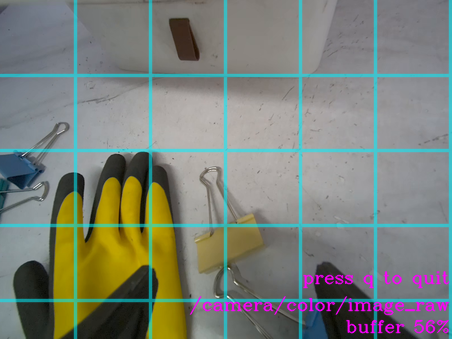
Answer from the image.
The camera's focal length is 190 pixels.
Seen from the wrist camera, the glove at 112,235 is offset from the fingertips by 10 cm to the left.
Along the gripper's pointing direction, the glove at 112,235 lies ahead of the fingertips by 5 cm.
